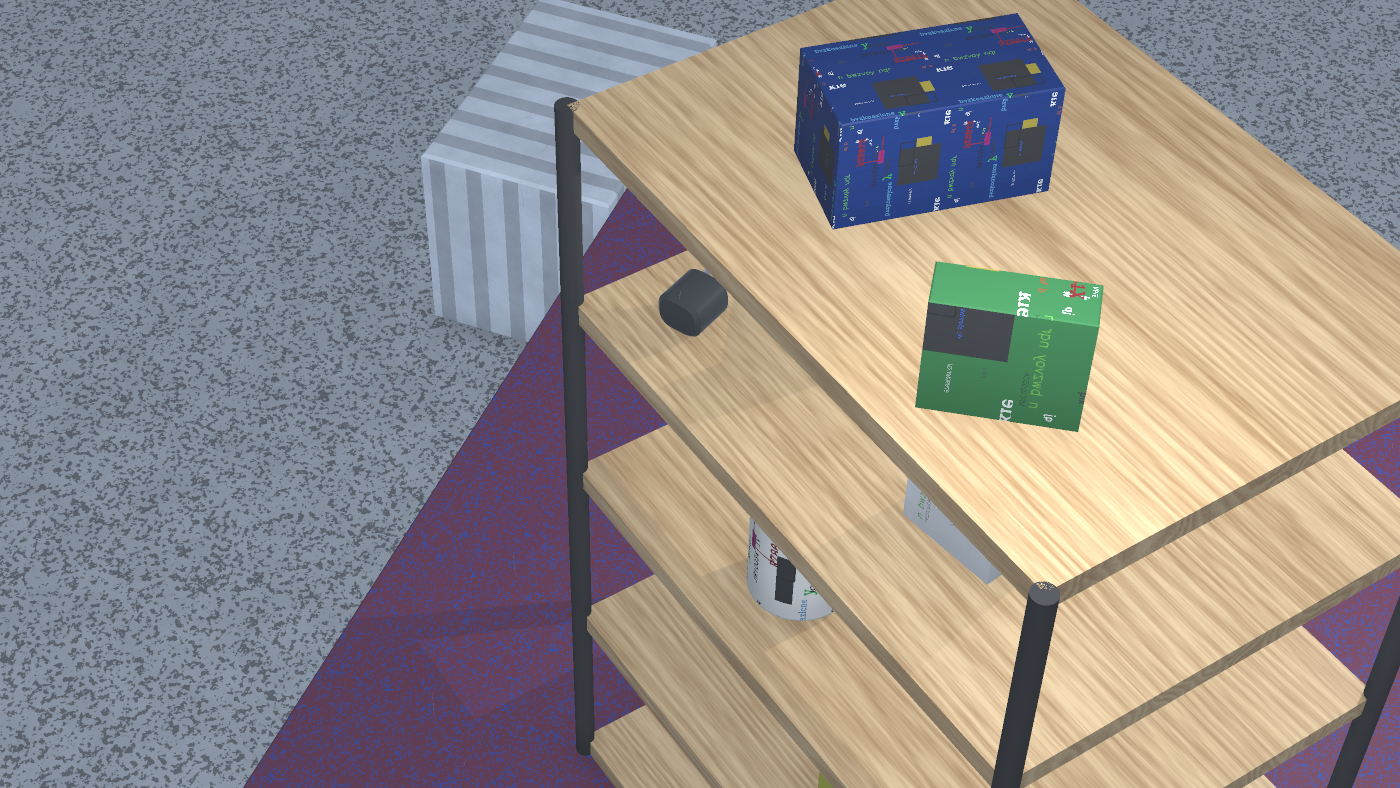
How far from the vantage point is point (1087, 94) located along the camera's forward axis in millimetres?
1292

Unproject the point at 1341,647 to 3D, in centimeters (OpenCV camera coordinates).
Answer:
(51.2, 20.2, 180.2)

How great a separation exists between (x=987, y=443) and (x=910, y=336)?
81mm

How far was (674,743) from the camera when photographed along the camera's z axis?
1707mm

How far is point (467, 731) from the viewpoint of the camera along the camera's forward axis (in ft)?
5.673

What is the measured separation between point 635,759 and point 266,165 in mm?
1791

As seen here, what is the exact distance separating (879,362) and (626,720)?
25.87 inches

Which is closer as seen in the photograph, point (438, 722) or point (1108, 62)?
point (1108, 62)

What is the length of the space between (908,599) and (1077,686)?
0.337 ft

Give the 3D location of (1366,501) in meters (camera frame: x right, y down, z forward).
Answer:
(0.378, 0.061, 1.281)

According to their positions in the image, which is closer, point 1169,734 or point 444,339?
point 1169,734

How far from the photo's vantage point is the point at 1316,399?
112.5 centimetres

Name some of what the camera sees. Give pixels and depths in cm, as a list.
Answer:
- plug (693,302): 134.7 cm

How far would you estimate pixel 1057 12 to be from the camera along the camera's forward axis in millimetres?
1347

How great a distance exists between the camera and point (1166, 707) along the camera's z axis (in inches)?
53.73

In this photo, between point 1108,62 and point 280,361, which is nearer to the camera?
point 1108,62

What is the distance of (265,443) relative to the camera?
9.496ft

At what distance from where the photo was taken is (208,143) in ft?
10.860
